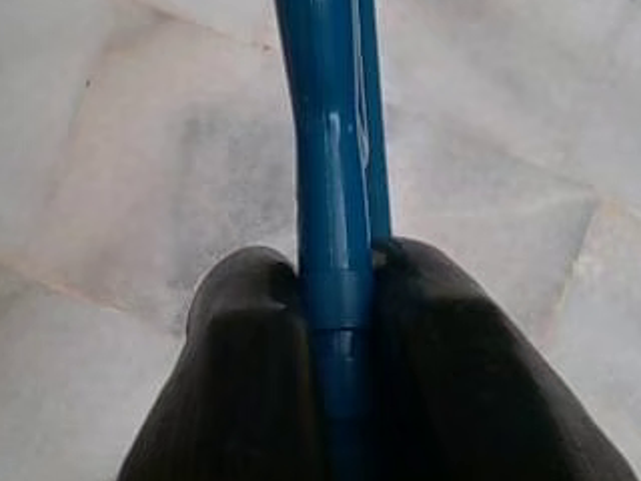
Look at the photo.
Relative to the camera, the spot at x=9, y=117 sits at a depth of 0.643 metres.
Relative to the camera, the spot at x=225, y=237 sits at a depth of 0.662 metres.
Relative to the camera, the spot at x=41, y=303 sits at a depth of 0.630 metres.
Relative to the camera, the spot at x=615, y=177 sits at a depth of 0.726 metres.
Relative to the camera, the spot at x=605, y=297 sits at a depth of 0.713 metres.
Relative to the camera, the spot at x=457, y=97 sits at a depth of 0.709 metres.
